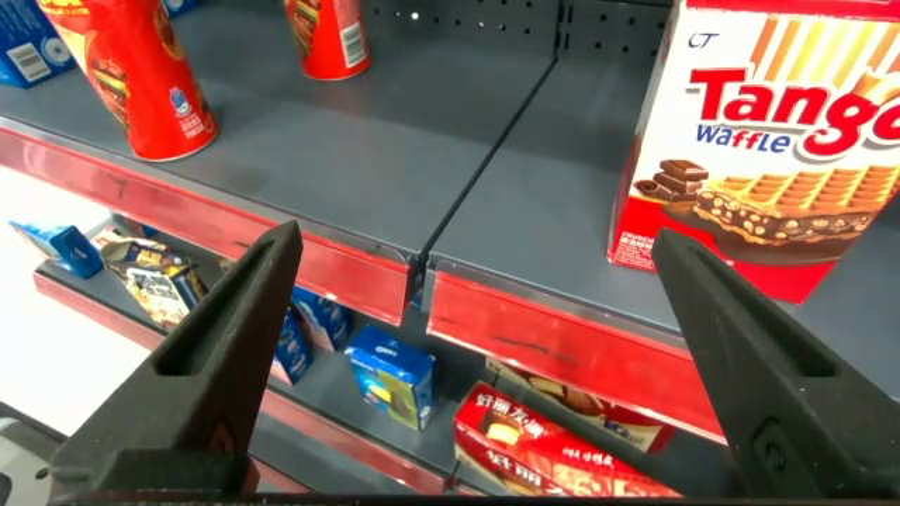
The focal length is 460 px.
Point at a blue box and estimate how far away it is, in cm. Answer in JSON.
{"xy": [391, 367], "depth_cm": 54.6}
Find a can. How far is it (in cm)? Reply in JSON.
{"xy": [117, 33], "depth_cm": 29.1}
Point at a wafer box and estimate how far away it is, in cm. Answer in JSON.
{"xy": [764, 169], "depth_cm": 20.1}
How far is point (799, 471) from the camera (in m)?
0.071
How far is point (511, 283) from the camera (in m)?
0.265
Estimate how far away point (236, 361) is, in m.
0.083
